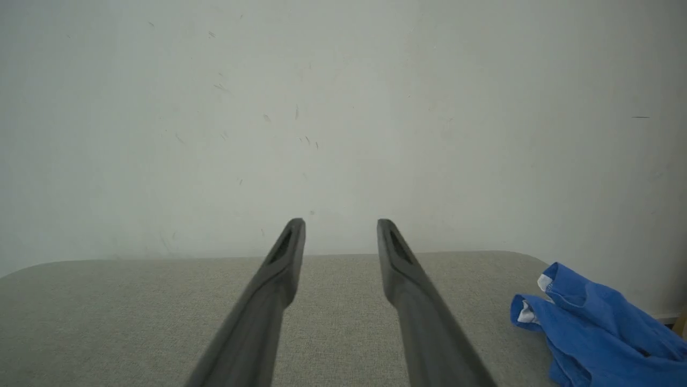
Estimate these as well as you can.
What's the range from the camera to point [205, 244]?

658 mm

What's the range from the camera to the garment seen at [595, 328]?

223 mm

What's the range from the camera to point [587, 276]?

612 mm

